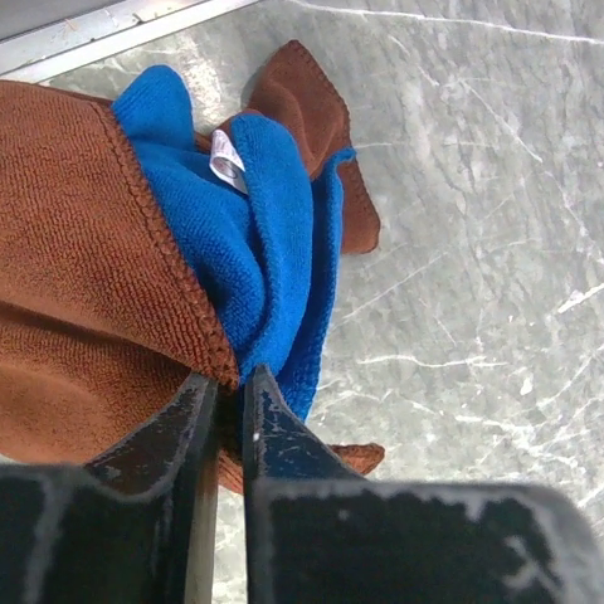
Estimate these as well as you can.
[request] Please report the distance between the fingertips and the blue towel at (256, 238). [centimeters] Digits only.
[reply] 4.9
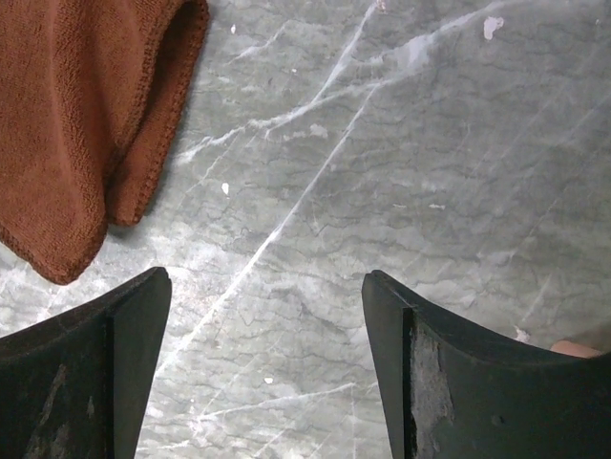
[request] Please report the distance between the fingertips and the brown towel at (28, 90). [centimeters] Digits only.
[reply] 16.1
